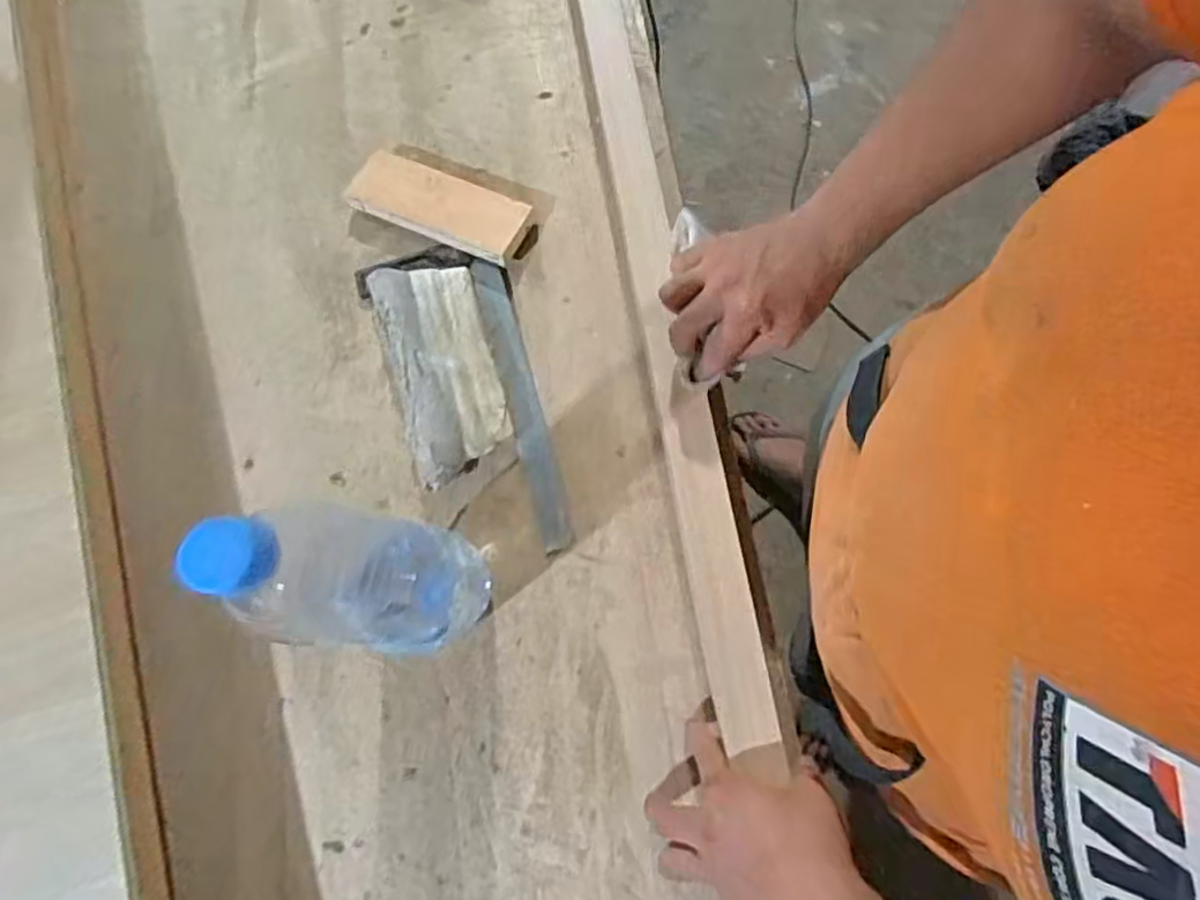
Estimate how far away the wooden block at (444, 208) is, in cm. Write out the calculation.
Edges: (356, 172), (534, 235)
Real size ≈ 18.0 cm
Size in pixels = √((534 − 356)² + (235 − 172)²) = 189 px
Focal length ≈ 740 px
Depth = focal length × real size / size in pixels = 740 × 18.0 / 189 = 70.5 cm
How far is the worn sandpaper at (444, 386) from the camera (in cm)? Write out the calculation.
Edges: (405, 258), (471, 472)
Real size ≈ 19.9 cm
Size in pixels = √((471 − 405)² + (472 − 258)²) = 224 px
Depth = focal length × real size / size in pixels = 740 × 19.9 / 224 = 65.7 cm
